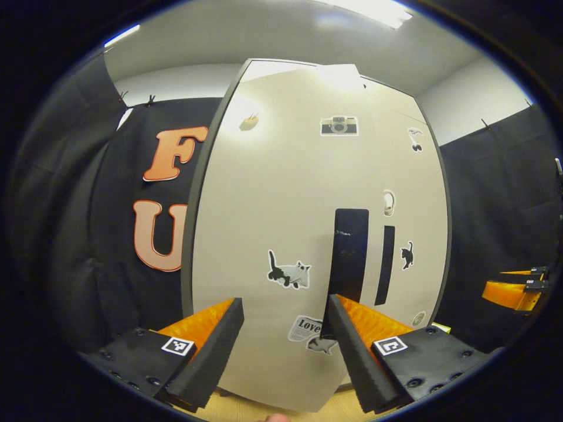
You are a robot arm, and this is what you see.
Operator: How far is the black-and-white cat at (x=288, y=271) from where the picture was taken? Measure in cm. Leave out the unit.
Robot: 25.5
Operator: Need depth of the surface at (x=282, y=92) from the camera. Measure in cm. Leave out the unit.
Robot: 32.8
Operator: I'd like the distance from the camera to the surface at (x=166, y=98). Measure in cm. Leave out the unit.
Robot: 76.8
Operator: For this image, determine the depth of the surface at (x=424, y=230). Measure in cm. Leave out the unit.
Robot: 28.8
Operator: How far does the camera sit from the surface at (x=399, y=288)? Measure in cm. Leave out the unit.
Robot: 26.1
